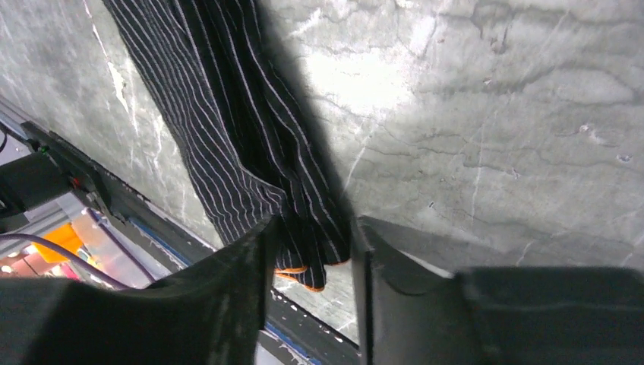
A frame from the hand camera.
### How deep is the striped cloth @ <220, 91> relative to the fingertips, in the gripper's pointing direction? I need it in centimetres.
3.3 cm.

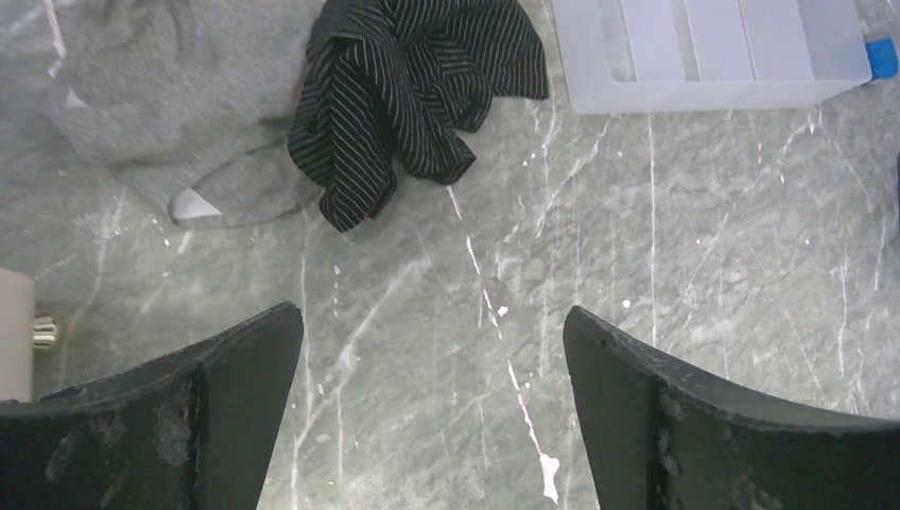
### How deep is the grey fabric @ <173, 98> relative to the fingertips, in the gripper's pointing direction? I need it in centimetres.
18.9 cm.

